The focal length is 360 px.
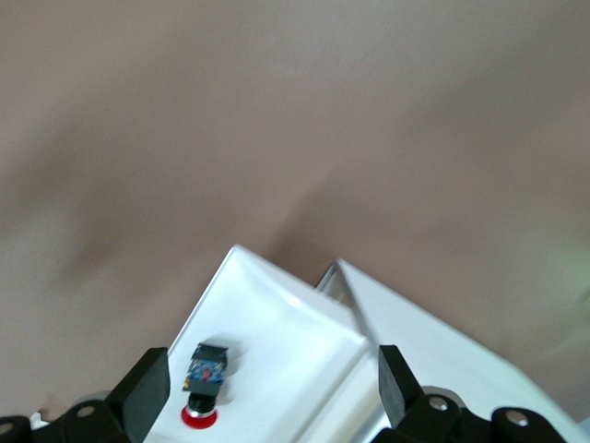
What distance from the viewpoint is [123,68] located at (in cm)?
43.8

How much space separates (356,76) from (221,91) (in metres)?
0.172

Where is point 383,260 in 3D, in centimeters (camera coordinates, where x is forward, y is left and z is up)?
(51.5, -12.4, -5.4)

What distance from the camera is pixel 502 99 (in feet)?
1.529

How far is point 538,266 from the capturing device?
1.734 ft

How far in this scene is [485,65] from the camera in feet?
1.491

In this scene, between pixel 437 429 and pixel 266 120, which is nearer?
pixel 437 429

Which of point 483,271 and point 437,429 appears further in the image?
point 483,271

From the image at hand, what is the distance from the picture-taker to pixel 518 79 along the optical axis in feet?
1.512

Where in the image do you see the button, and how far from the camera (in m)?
(205, 375), 0.353 m

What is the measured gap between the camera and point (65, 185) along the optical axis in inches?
18.50

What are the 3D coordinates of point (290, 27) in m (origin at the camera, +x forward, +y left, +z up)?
(0.435, 0.008, 0.240)

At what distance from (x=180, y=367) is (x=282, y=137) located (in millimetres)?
299

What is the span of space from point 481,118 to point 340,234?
0.798 ft

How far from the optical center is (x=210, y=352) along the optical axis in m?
0.365

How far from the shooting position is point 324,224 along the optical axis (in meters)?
0.498

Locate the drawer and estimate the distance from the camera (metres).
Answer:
(276, 305), 0.363 metres

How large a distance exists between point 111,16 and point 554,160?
23.82 inches

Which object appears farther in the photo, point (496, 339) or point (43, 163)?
point (496, 339)
